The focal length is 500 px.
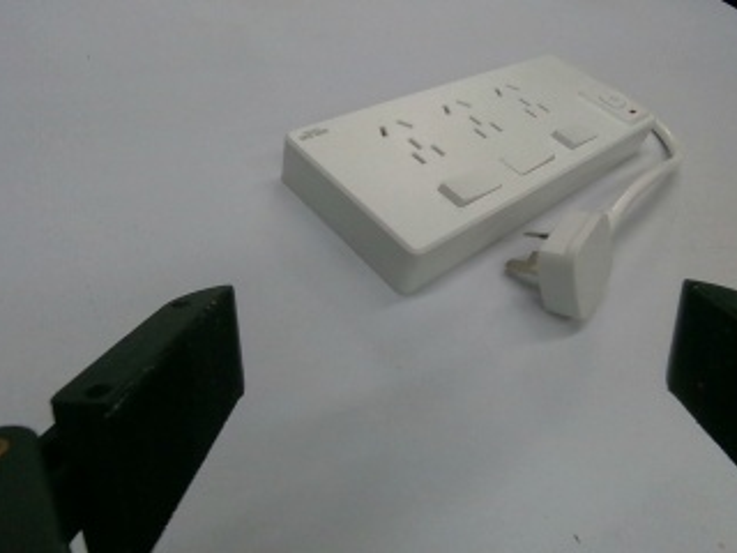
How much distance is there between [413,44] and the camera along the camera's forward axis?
357 mm

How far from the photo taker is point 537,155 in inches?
9.45

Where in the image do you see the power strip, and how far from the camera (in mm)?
(468,157), 230 mm

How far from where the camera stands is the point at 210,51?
307mm

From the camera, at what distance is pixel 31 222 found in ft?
0.657

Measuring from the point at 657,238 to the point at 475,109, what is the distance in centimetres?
11.8

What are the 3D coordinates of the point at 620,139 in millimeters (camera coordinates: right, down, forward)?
(141, -77, 269)

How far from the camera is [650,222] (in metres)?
0.262

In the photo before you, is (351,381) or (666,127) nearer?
(351,381)

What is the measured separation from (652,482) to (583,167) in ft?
0.517

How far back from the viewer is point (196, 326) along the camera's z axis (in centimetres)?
8.2

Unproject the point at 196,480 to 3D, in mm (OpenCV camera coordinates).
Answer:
(-49, 58, 146)

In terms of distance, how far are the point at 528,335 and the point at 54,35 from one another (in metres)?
0.302

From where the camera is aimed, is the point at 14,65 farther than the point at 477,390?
Yes

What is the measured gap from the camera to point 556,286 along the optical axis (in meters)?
0.194

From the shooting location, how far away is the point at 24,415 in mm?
152

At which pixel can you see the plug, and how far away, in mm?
[576,263], 185 mm

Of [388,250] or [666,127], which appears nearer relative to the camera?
[388,250]

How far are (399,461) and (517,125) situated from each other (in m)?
0.183
